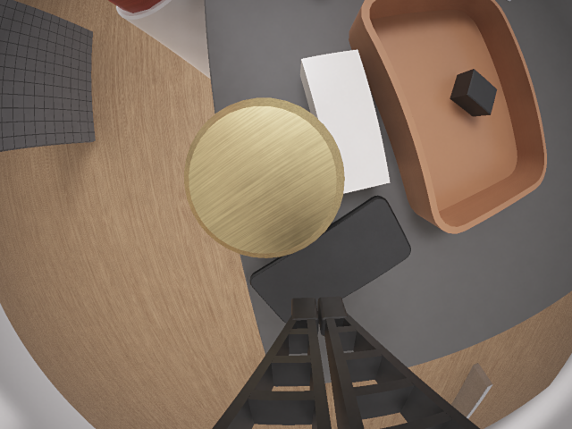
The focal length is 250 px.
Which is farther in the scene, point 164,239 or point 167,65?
point 164,239

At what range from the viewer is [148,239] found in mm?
1140

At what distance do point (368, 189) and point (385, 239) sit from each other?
5.1 cm

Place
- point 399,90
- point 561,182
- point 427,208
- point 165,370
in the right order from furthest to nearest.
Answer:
point 165,370 → point 561,182 → point 427,208 → point 399,90

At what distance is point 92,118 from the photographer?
959 millimetres

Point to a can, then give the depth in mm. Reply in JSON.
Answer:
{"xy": [264, 178], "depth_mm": 91}

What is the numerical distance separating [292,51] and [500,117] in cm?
23.3

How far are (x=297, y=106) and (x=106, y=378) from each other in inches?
114.19

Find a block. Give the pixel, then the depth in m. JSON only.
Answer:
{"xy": [347, 115], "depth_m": 0.158}

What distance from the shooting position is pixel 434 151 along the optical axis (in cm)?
19.7

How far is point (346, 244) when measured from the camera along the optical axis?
0.717 ft

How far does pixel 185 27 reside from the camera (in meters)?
0.204

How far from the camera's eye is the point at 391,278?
9.31 inches

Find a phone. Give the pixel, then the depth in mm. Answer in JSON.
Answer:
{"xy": [336, 258], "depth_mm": 223}

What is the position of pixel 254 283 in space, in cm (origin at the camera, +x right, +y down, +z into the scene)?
(-3.1, 6.8, 23.3)

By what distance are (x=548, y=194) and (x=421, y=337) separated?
27.6 cm

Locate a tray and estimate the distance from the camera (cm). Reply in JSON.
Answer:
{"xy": [450, 137], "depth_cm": 19.2}

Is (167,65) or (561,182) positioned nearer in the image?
(561,182)

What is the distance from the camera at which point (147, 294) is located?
1240mm

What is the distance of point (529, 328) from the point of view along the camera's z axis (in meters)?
1.308

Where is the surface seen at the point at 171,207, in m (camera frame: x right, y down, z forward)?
(-0.551, -0.032, 1.089)
